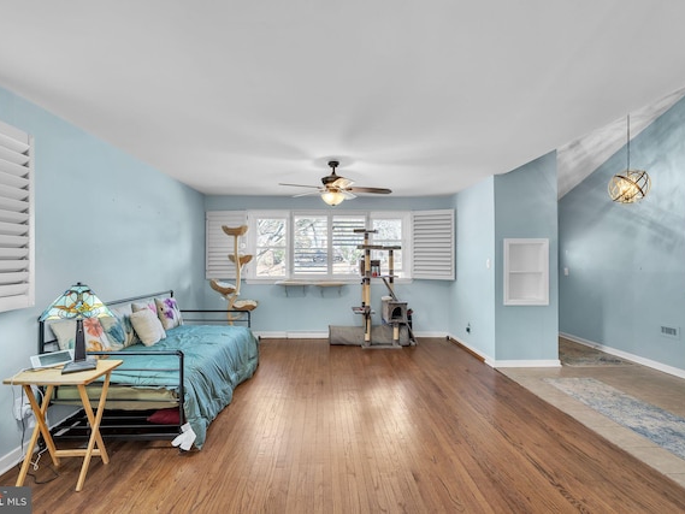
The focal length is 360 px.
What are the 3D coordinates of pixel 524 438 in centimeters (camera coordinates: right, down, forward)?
(142, 142, 286)

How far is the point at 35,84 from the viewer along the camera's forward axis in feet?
7.56

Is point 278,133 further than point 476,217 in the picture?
No

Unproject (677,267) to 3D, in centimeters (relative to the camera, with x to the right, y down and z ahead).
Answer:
(412, 13, 457)

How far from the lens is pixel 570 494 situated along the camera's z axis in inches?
86.2

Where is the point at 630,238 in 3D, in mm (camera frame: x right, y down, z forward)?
(4084, -257, 5244)

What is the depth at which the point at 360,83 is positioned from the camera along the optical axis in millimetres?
2310

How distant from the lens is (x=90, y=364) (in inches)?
92.0

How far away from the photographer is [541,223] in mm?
4859

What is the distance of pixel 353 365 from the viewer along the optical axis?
481 centimetres

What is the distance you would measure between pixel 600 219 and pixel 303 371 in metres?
5.06

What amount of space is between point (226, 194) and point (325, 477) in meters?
4.91

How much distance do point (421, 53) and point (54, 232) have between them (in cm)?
296

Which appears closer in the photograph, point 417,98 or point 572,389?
point 417,98

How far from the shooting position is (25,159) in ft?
7.77

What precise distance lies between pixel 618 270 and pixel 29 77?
22.8 ft

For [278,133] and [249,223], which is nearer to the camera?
[278,133]

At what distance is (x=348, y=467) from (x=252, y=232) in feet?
15.1

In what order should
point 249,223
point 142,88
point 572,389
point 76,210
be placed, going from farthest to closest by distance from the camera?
1. point 249,223
2. point 572,389
3. point 76,210
4. point 142,88

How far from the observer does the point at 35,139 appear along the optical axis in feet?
8.56

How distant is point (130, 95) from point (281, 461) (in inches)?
107

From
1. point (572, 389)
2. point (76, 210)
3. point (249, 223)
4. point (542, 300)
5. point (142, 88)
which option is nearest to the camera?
point (142, 88)

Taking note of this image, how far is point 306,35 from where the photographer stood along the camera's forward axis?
1.82m
